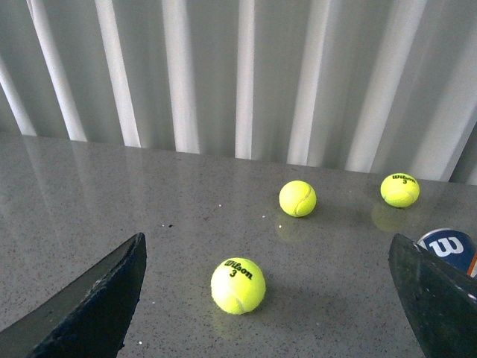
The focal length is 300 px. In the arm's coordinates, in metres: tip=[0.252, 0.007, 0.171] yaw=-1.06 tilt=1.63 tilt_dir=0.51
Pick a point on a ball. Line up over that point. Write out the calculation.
Ball: pixel (237, 283)
Spot straight below the gripper: below the picture
Offset right in the picture ≈ -0.005 m
Offset up in the picture ≈ 0.182 m
Picture right, in the arm's axes = (cos(yaw), sin(yaw)) = (cos(-1.06), sin(-1.06)) = (0.489, -0.872)
Picture up, in the arm's axes = (-sin(yaw), cos(yaw)) = (0.872, 0.489)
Move = offset right × picture right + offset up × picture up = -0.005 × (0.489, -0.872) + 0.182 × (0.872, 0.489) = (0.156, 0.093) m
Target = tip + move = (0.252, 0.007) + (0.156, 0.093) = (0.408, 0.100) m
Length of the move = √(0.156² + 0.093²) = 0.182 m
Already lined up (within 0.02 m)? 0.182 ≥ 0.02, so no
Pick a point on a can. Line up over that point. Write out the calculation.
Can: pixel (452, 245)
Spot straight below the gripper: below the picture
Offset right in the picture ≈ 0.252 m
Offset up in the picture ≈ 0.200 m
Picture right, in the arm's axes = (cos(yaw), sin(yaw)) = (cos(-1.06), sin(-1.06)) = (0.489, -0.872)
Picture up, in the arm's axes = (-sin(yaw), cos(yaw)) = (0.872, 0.489)
Move = offset right × picture right + offset up × picture up = 0.252 × (0.489, -0.872) + 0.200 × (0.872, 0.489) = (0.298, -0.122) m
Target = tip + move = (0.252, 0.007) + (0.298, -0.122) = (0.550, -0.115) m
Length of the move = √(0.298² + (-0.122)²) = 0.322 m
Already lined up (within 0.02 m)? 0.322 ≥ 0.02, so no
